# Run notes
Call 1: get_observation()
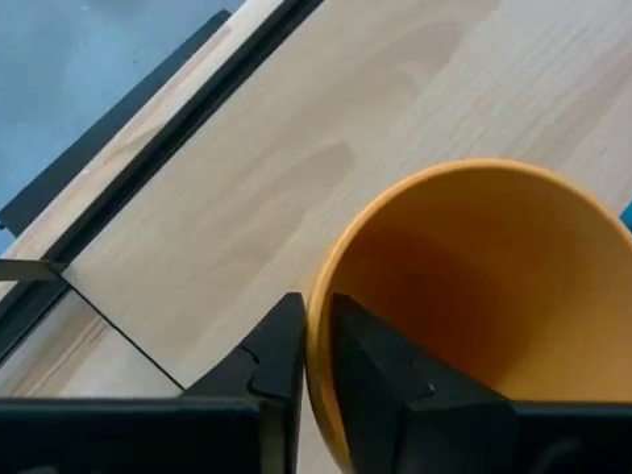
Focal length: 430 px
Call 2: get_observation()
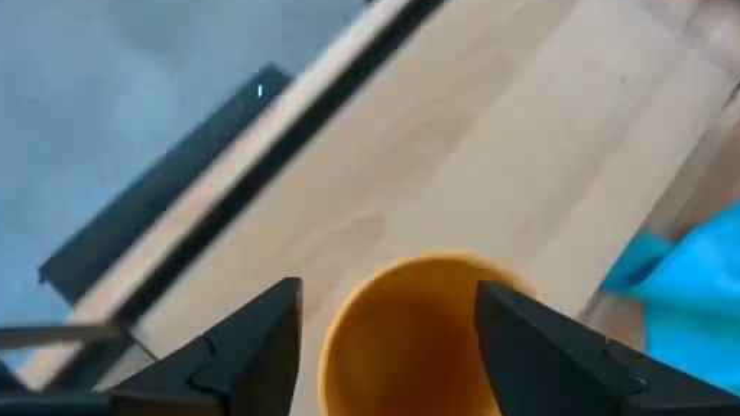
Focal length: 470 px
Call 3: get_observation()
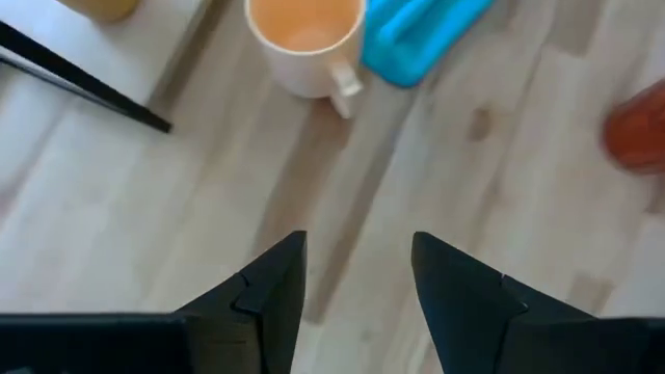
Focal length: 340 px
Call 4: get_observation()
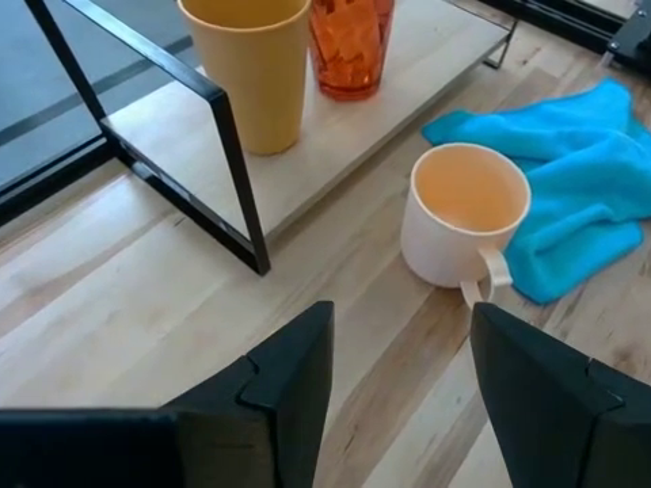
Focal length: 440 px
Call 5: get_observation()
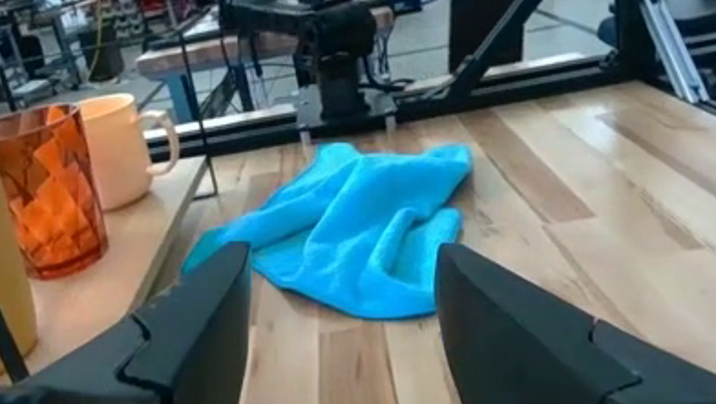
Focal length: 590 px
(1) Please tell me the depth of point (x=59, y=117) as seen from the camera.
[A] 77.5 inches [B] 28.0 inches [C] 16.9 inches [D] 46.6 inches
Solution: [C]
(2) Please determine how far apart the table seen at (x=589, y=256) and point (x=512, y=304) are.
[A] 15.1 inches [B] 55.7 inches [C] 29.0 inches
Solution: [A]
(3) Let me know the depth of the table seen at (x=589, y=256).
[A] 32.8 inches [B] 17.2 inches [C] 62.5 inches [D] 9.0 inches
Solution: [B]
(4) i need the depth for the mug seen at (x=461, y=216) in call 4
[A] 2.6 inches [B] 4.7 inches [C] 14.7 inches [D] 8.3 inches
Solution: [C]
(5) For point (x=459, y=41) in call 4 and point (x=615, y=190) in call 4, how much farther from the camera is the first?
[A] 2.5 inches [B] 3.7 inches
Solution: [B]
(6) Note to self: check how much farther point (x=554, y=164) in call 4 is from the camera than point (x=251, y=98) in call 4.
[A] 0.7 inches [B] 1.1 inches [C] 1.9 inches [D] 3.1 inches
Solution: [D]
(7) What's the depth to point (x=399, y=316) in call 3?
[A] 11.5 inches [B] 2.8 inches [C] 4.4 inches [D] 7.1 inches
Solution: [A]
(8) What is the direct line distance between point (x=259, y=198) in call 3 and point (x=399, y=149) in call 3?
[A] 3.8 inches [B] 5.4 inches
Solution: [B]
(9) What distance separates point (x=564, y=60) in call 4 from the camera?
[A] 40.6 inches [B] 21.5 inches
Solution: [B]
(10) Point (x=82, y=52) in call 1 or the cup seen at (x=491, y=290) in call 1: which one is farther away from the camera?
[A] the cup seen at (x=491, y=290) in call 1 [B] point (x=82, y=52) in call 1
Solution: [B]
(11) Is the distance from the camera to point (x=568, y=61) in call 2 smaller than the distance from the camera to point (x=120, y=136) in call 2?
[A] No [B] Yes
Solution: [B]
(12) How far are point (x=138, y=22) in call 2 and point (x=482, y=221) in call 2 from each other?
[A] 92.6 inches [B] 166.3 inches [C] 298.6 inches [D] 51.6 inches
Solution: [D]
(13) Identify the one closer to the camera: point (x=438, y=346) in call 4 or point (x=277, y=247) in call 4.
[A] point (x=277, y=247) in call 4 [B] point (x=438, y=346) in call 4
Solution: [B]
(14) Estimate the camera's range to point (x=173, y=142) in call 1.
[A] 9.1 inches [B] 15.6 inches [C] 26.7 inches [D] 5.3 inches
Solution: [A]
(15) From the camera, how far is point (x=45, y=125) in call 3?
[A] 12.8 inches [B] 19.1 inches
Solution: [A]
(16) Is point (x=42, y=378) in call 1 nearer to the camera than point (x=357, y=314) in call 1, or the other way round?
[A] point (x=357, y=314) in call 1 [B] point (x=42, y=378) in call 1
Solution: [A]
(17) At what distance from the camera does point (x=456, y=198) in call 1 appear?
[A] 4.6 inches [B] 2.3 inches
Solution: [A]
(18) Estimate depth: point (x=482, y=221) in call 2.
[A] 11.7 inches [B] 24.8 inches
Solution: [A]
